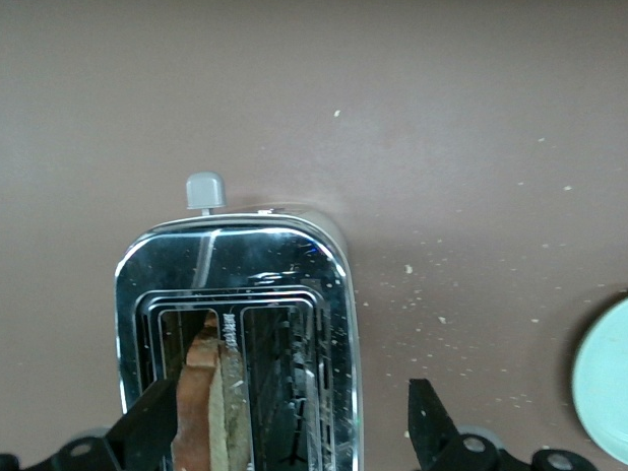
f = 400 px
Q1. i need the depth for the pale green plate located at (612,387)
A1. 16.0 inches

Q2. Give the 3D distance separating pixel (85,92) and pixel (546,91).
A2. 18.6 inches

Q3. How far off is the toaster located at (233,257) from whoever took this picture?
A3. 9.2 inches

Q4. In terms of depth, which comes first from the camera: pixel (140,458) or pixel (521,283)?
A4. pixel (140,458)

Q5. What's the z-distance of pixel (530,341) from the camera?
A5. 16.3 inches

